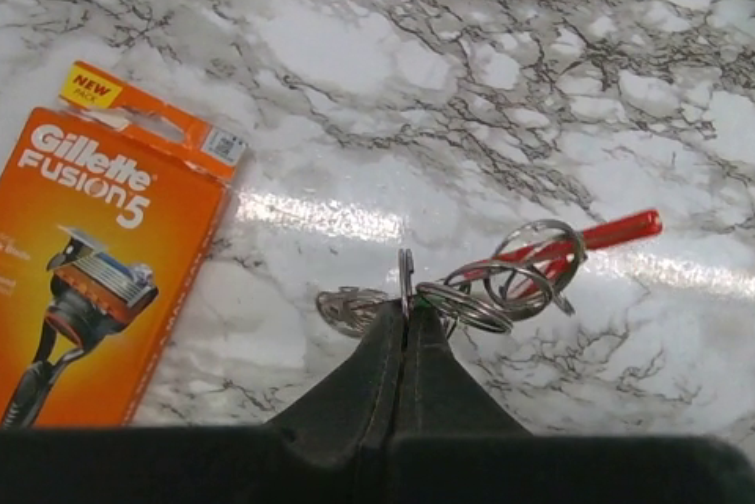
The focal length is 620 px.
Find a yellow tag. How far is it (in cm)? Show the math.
Position in the image: (84, 88)
Edges: (66, 79), (112, 102)
Apparent span = sqrt((112 - 66)^2 + (102 - 79)^2) = 51 px
Real span: about 2.6 cm
Distance = focal length * real span / apparent span = 620 * 2.6 / 51 = 31.6 cm
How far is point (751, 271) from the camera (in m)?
0.369
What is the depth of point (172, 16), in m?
0.334
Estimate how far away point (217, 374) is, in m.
0.328
